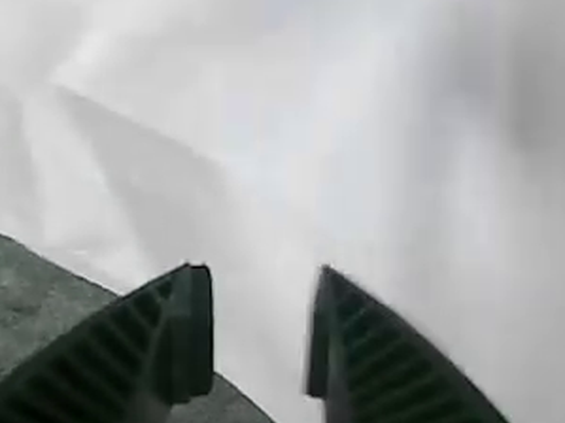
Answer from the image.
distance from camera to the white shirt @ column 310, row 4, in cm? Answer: 16.8 cm
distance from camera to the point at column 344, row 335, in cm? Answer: 11.8 cm
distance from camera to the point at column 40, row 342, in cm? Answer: 22.4 cm
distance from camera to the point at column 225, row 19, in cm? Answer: 17.1 cm
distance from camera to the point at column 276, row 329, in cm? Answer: 21.7 cm
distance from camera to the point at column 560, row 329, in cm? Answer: 21.0 cm
